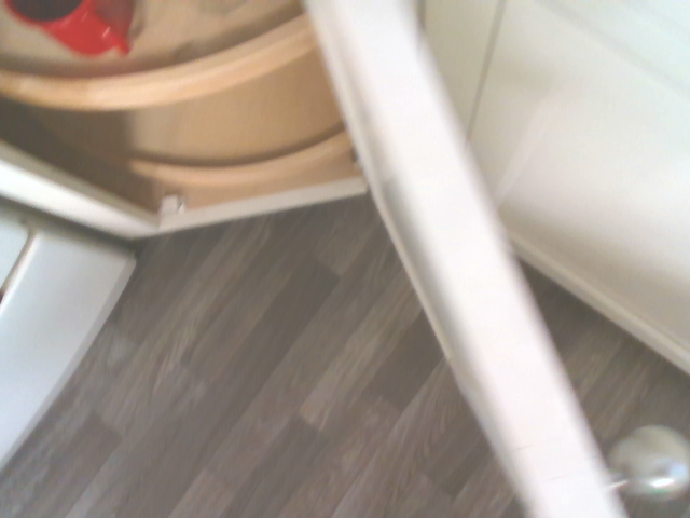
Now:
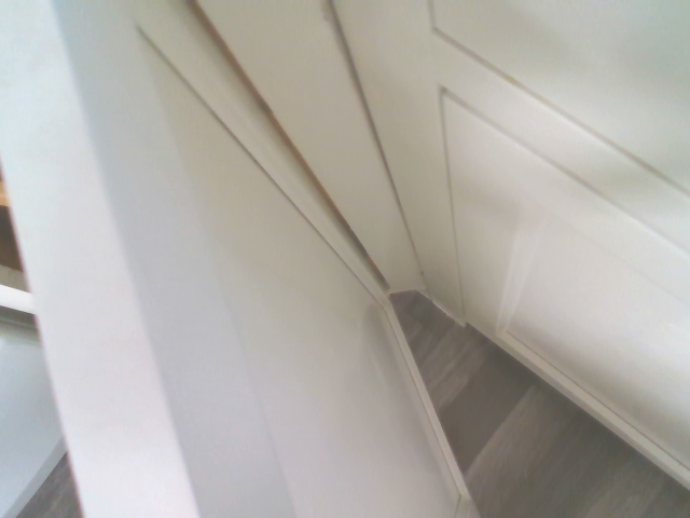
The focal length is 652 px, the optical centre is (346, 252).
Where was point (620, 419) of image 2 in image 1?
[589, 284]
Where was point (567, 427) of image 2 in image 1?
[540, 300]
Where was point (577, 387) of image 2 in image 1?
[553, 261]
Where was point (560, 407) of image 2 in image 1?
[533, 284]
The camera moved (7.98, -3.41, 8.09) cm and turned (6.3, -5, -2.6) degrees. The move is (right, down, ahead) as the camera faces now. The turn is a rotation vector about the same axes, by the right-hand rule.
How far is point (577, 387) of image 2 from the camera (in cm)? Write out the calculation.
Match in image 1: (553, 261)
Lens distortion: small
Corrected for the turn = (553, 261) rotated by (-6.3, 5, 2.6) degrees = (617, 346)
Disparity in y = 346 - 387 = -41 px
Pixels from centre = 346 - 252 = 94 px
Depth = (focal length × move down - pixels from centre × move ahead) / disparity = (652 × (-3.41) - 94 × 8.09) / (-41) = (-2223.32 - 760.46) / (-41) = -2983.78 / (-41) = 72.8 cm
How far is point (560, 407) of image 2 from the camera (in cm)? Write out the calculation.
Match in image 1: (533, 284)
Lens distortion: small
Corrected for the turn = (533, 284) rotated by (-6.3, 5, 2.6) degrees = (596, 369)
Disparity in y = 369 - 407 = -38 px
Pixels from centre = 369 - 252 = 117 px
Depth = (focal length × move down - pixels from centre × move ahead) / disparity = (652 × (-3.41) - 117 × 8.09) / (-38) = (-2223.32 - 946.53) / (-38) = -3169.85 / (-38) = 83.4 cm
